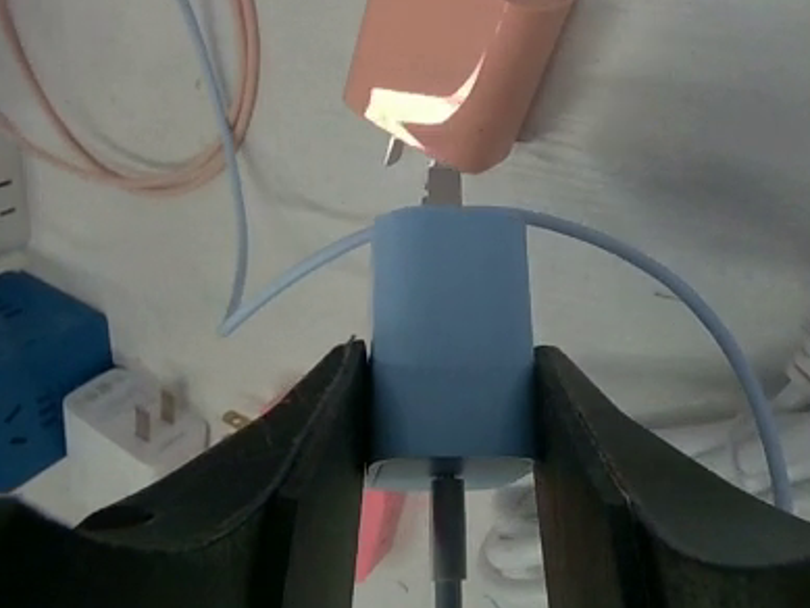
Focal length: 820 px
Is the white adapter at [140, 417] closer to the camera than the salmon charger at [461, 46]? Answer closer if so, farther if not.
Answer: farther
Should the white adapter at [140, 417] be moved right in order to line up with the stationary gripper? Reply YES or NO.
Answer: YES.
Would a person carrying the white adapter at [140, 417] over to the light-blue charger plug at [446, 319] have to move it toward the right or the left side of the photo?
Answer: right
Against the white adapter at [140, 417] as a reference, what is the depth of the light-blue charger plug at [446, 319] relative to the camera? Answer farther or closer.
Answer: closer
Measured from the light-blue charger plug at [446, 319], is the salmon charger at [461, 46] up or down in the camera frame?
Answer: up
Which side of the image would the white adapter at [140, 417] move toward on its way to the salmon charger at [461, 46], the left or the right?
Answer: right
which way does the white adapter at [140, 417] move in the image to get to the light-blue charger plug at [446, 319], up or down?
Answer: up
